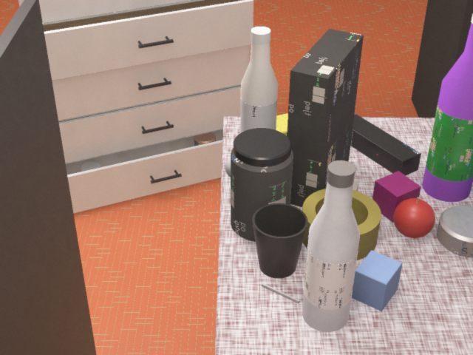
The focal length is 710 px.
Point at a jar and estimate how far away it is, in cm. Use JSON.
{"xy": [259, 175], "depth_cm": 95.9}
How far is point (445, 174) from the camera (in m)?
1.091
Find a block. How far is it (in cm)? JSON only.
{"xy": [376, 280], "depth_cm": 90.1}
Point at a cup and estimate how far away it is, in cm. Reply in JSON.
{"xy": [278, 249], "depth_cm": 93.2}
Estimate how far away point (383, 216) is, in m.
1.086
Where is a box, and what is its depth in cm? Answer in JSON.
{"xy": [383, 147], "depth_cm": 118.0}
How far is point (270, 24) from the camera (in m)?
3.506
